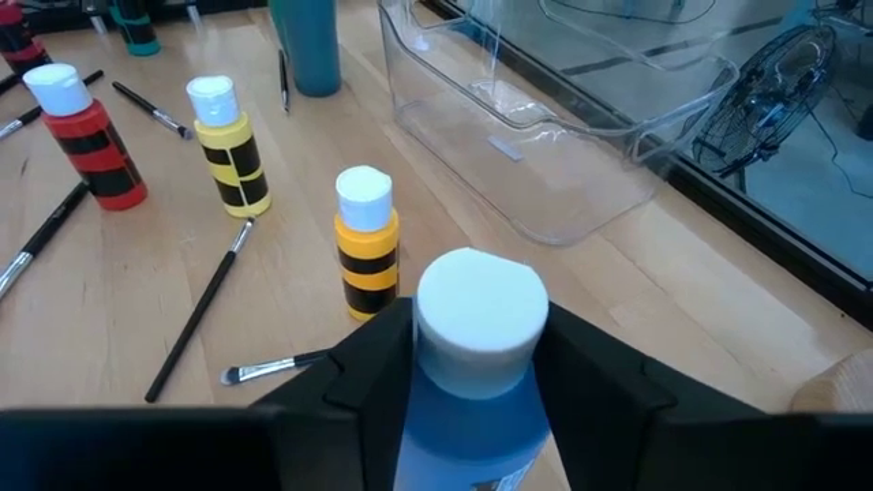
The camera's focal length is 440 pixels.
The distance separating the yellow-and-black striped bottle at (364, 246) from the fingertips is 4.9 in.
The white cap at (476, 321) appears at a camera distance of 3.5 in.
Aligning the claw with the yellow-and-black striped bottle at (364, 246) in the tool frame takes 1.8 in to the left and 1.0 in down.
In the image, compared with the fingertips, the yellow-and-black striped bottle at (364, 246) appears higher.
